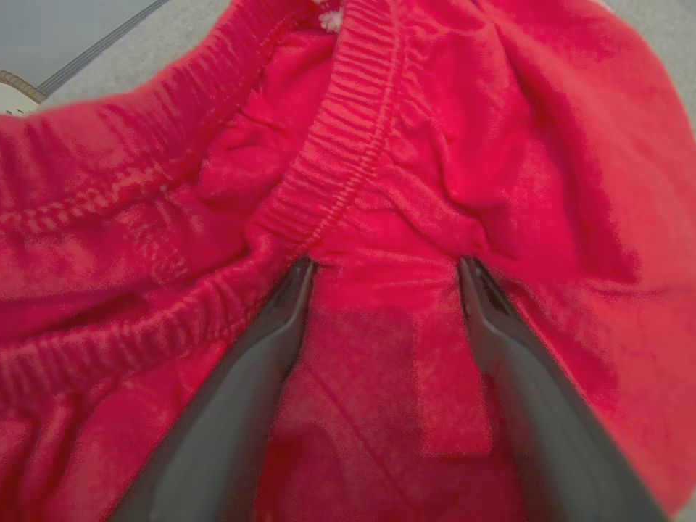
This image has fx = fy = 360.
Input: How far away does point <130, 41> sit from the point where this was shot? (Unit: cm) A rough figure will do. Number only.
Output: 12
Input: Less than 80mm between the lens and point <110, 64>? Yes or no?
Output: No.
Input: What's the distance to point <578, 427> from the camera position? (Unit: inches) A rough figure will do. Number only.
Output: 2
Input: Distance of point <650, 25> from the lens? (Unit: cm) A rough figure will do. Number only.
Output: 10
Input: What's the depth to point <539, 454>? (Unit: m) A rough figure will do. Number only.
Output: 0.06
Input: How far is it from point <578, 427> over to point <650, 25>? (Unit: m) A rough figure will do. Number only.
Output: 0.13
